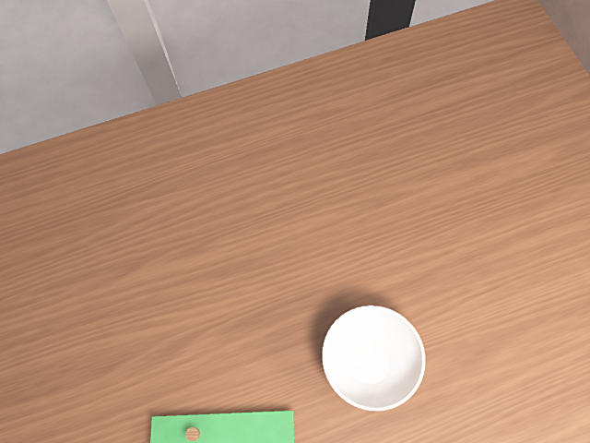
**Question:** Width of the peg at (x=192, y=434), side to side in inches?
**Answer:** 0.6

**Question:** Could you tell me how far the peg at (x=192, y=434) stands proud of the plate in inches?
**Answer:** 0.5

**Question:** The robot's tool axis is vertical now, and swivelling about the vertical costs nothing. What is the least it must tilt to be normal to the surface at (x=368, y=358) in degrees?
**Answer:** 0

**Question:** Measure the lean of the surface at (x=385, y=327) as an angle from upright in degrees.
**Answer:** 36

